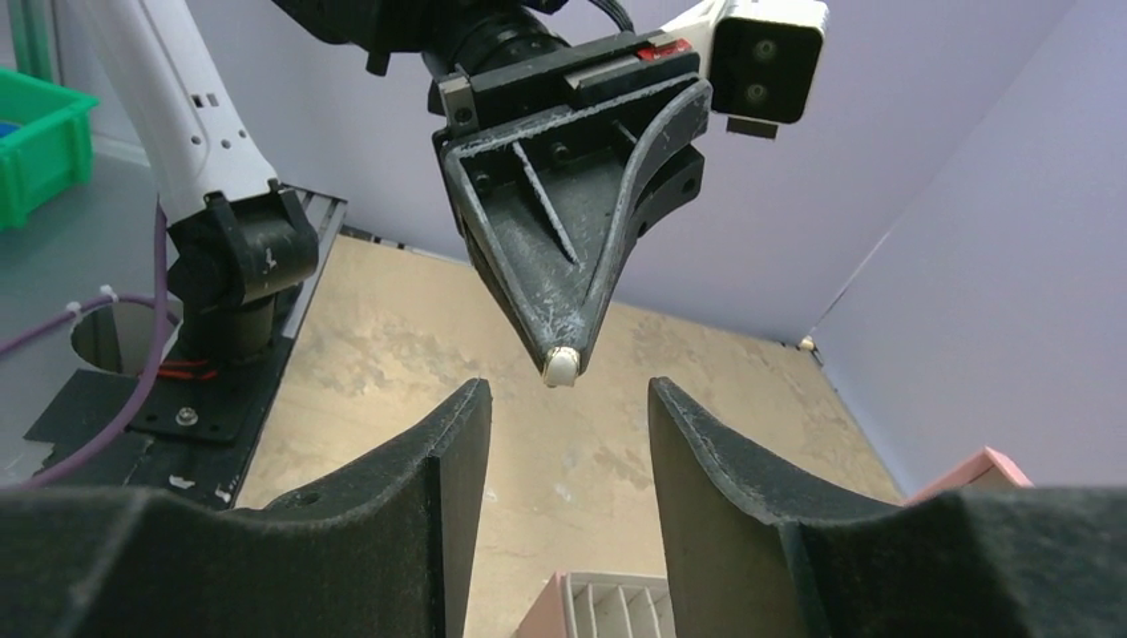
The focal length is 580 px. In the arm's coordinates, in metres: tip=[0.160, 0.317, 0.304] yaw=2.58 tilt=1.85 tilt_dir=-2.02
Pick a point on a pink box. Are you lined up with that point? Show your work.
Pink box: at (988, 471)
Where the gripper would land if lowered straight down: below the image
Gap right in the image ≈ 0.280 m
Gap up in the image ≈ 0.112 m
Image right, in the arm's axes = (cos(yaw), sin(yaw)) = (cos(2.58), sin(2.58)) = (-0.846, 0.533)
Image up, in the arm's axes = (-sin(yaw), cos(yaw)) = (-0.533, -0.846)
Move = gap right × image right + gap up × image up = 0.280 × (-0.846, 0.533) + 0.112 × (-0.533, -0.846) = (-0.297, 0.054) m
New position = tip + move = (0.160, 0.317) + (-0.297, 0.054) = (-0.137, 0.371) m
Length of the move = √((-0.297)² + 0.054²) = 0.302 m
Lined up (within 0.02 m)? 0.302 ≥ 0.02, so no
